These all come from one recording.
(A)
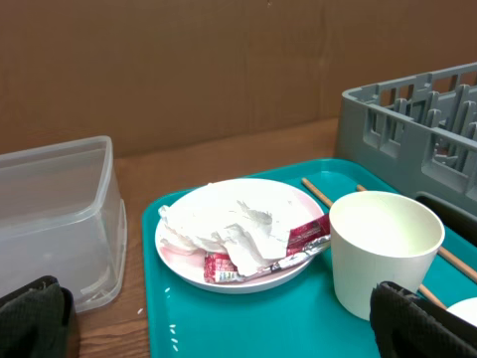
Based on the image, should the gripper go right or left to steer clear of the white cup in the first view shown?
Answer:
left
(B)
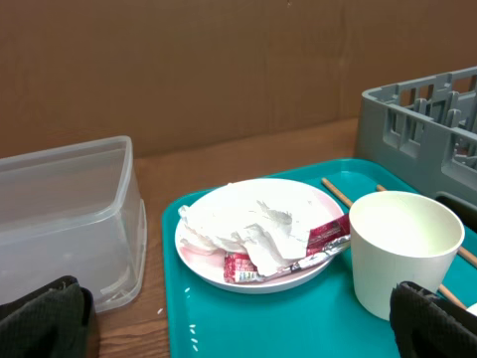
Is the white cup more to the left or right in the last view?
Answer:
right
